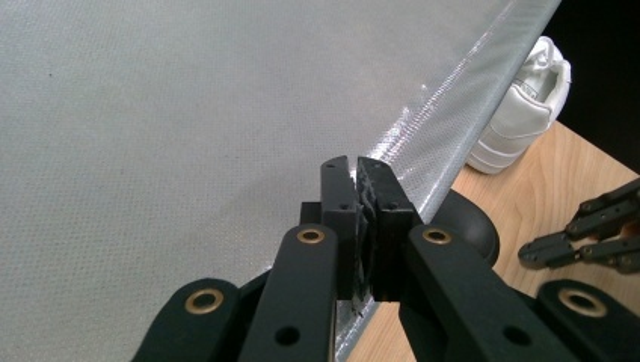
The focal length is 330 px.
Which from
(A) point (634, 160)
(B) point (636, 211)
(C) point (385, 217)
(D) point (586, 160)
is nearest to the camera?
(C) point (385, 217)

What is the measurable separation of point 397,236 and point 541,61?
17.19 inches

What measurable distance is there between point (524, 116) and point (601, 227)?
12.4 cm

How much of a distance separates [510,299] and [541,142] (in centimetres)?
49.4

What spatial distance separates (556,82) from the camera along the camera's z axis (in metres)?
0.38

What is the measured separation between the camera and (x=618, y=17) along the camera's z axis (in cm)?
52.1

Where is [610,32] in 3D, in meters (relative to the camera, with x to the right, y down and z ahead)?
(0.477, -0.242, 0.531)

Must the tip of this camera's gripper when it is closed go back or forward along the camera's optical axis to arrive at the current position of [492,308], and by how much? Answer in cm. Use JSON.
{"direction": "back", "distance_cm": 6.0}

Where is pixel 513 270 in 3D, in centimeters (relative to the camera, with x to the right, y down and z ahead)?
(20.4, 9.5, 33.9)

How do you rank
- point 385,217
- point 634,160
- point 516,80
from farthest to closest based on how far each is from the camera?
point 634,160 > point 516,80 > point 385,217

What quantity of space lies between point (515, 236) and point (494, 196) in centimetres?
5.0

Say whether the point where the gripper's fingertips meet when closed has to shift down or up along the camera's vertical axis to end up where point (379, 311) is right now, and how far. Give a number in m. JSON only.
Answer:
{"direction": "down", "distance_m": 0.110}

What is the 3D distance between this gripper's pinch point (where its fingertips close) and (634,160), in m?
0.60

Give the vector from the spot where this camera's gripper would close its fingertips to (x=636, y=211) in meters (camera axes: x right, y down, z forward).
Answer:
(0.233, 0.018, 0.136)

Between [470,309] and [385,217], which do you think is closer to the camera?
[470,309]

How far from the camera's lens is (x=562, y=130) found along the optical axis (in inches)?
18.84

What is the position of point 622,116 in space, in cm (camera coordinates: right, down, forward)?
(47.7, -10.0, 50.9)

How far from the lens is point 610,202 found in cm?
25.8

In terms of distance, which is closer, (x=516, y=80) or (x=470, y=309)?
(x=470, y=309)

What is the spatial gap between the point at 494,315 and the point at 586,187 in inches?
19.64

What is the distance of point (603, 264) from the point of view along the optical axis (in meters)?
0.25

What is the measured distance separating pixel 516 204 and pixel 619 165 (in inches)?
8.61

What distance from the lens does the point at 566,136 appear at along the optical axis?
47.4cm

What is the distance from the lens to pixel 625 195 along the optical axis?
0.25m

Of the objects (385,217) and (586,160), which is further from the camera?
(586,160)

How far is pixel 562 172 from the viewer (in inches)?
17.04

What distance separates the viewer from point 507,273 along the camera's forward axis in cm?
33.7
